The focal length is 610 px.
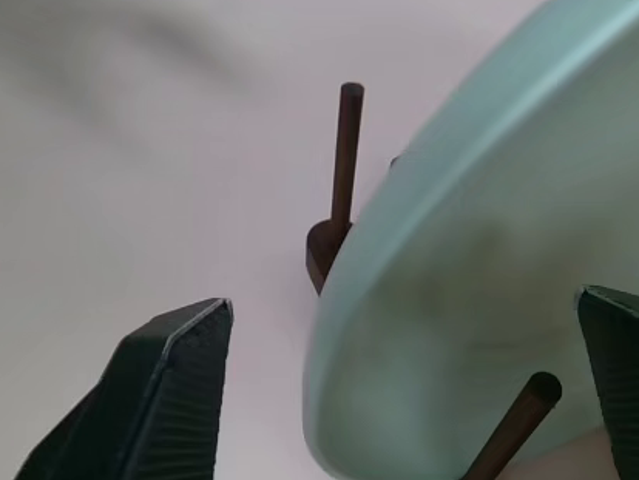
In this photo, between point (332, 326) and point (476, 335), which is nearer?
point (332, 326)

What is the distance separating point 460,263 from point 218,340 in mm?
49

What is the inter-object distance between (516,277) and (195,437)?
0.082m

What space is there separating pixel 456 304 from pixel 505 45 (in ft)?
0.212

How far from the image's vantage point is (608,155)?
10.6 centimetres

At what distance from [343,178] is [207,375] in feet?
0.450

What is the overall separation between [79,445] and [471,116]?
0.059m

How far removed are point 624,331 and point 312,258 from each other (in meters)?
0.166

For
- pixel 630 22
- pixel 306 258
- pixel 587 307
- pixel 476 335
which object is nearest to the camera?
pixel 630 22

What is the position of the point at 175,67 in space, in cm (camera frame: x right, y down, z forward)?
(-8.3, -9.9, 36.2)

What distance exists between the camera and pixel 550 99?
0.232 ft

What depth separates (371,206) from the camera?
9.2 cm

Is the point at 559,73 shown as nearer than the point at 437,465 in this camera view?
Yes

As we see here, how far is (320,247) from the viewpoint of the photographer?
24.1 cm

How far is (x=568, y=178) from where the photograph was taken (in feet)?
0.352

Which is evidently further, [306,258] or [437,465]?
[306,258]

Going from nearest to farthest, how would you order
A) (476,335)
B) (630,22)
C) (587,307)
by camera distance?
(630,22)
(587,307)
(476,335)

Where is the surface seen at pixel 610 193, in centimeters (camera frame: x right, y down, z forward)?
(5.8, -0.9, 11.9)

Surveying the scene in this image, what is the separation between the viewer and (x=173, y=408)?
0.071 metres

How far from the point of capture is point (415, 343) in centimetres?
13.2

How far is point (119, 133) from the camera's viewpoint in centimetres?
32.7

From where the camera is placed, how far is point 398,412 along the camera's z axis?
149 mm

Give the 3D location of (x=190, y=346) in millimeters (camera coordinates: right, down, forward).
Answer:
(-17, 14, 79)
